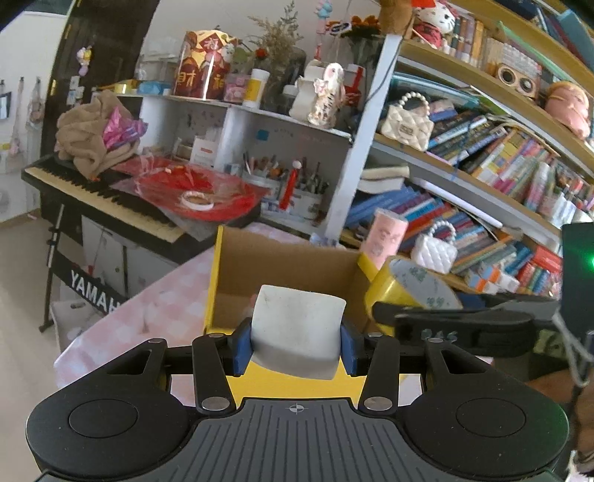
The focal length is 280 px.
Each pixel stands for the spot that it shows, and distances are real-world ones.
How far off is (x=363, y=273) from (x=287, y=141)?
698 mm

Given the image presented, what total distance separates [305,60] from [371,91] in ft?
1.08

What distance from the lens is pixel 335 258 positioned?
17.17 inches

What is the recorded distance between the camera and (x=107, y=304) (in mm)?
799

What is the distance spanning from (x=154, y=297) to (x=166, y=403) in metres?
0.36

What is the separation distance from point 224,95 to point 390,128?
51.9 centimetres

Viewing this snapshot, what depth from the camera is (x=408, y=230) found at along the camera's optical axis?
74.1 centimetres

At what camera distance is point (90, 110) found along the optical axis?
2.324ft

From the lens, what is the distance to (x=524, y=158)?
1.868 feet

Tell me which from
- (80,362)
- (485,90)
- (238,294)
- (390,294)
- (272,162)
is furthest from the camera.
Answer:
(272,162)

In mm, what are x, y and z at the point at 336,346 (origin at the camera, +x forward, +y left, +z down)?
(120, -17, 41)

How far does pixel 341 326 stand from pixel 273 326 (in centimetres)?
3.1

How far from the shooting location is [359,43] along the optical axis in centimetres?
66.0

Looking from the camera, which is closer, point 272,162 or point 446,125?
point 446,125

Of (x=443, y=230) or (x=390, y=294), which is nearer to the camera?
(x=390, y=294)

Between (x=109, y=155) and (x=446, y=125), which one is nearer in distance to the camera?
(x=446, y=125)

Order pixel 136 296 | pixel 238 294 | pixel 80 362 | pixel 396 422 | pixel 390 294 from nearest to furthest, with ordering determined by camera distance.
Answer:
1. pixel 396 422
2. pixel 390 294
3. pixel 80 362
4. pixel 136 296
5. pixel 238 294

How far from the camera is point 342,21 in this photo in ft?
1.89

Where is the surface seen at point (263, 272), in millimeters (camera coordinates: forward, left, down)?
(424, 54, 25)

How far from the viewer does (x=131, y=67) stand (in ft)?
3.19

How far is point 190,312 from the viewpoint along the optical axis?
36.9 centimetres

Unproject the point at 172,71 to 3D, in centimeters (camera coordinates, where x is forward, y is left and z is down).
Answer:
(76.4, 45.6, -66.9)

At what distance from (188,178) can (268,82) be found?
0.38m
